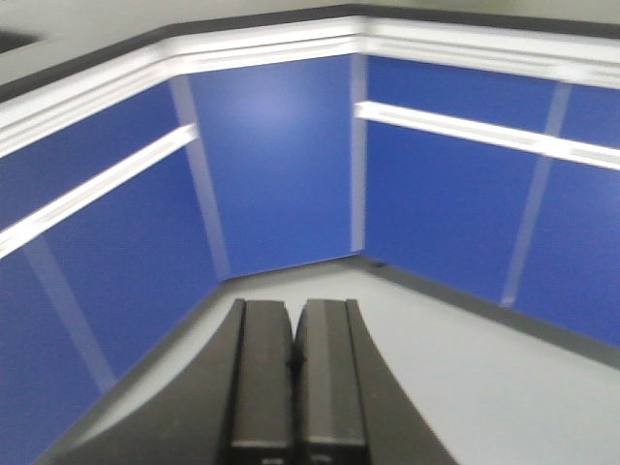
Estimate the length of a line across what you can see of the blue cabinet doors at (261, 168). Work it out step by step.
True span ≈ 33.7 cm
Edge pixels: (210, 175), (351, 157)
Span in pixels = √((351 - 210)² + (175 - 157)²) = 142 px
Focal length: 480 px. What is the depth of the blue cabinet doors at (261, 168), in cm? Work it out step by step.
Depth = focal length × true span / span in pixels = 480 × 33.7 / 142 = 113.9 cm
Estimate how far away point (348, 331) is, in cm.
10.3
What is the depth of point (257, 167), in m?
1.104
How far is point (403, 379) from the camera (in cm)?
115.3
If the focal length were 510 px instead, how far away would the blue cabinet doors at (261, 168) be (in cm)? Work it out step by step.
Depth = focal length × true span / span in pixels = 510 × 33.7 / 142 = 121.0 cm
